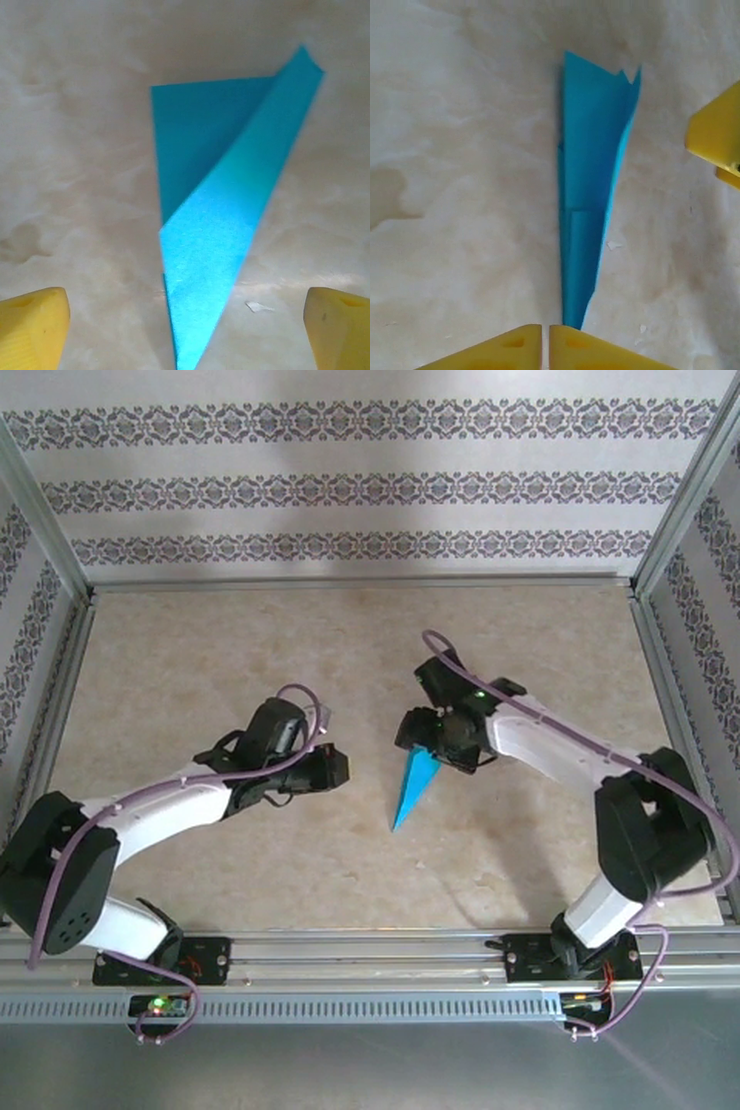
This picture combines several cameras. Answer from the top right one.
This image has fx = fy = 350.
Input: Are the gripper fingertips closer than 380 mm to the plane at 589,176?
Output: yep
